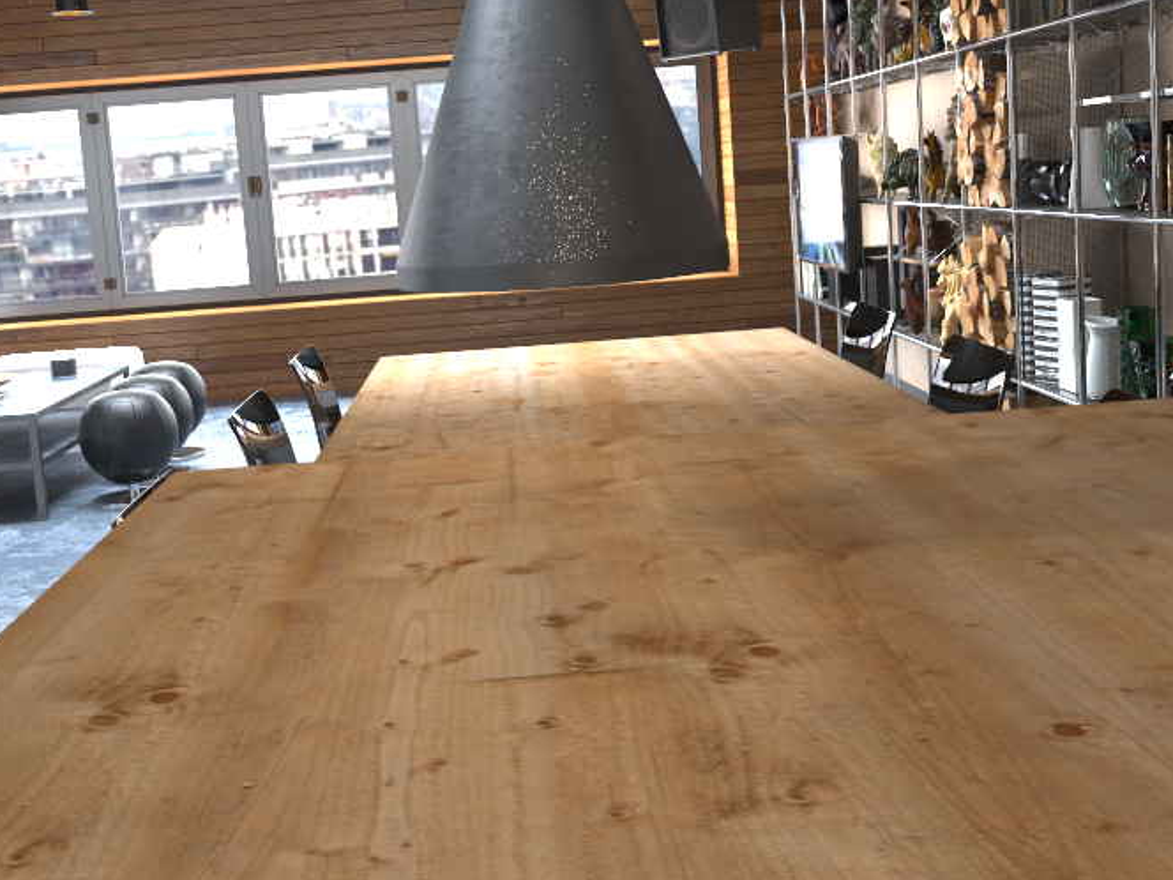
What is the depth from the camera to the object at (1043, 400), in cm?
534.1
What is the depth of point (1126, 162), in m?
4.434
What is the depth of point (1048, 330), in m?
5.062
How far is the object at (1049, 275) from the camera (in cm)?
529.7
